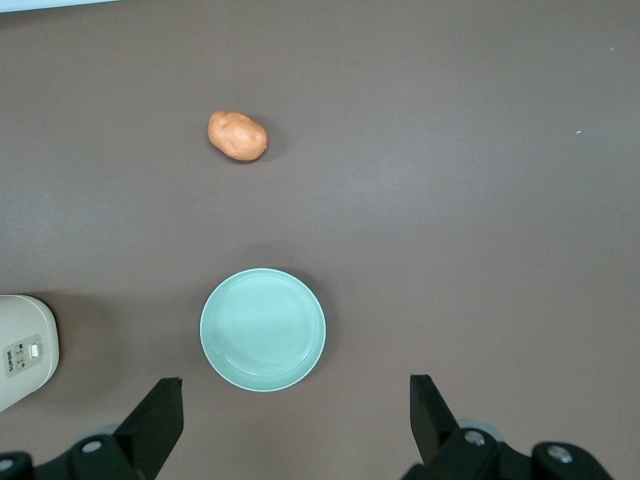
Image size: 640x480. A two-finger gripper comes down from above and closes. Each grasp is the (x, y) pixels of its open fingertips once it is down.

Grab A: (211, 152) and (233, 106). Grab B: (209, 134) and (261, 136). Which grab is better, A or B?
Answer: A

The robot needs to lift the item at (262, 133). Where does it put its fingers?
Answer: [[223, 160], [253, 114]]

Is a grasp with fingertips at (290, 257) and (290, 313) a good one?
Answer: No

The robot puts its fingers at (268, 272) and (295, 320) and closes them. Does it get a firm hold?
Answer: No

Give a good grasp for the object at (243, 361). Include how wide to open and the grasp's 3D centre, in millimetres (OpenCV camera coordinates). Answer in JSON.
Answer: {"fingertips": [[269, 320], [271, 265]], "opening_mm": 90, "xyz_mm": [-87, 86, 628]}

